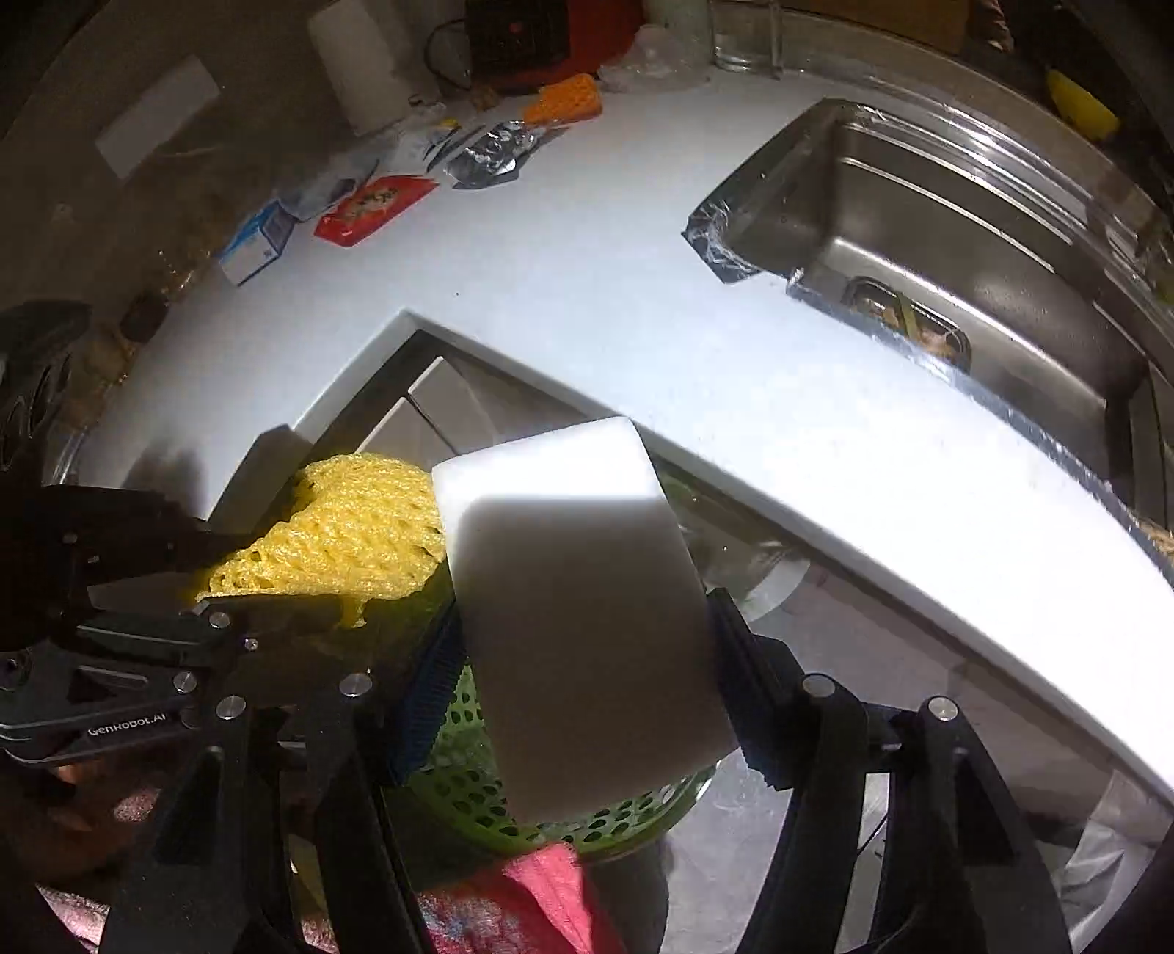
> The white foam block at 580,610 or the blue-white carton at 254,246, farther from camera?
The blue-white carton
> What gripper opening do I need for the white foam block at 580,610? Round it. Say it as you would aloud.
Six centimetres
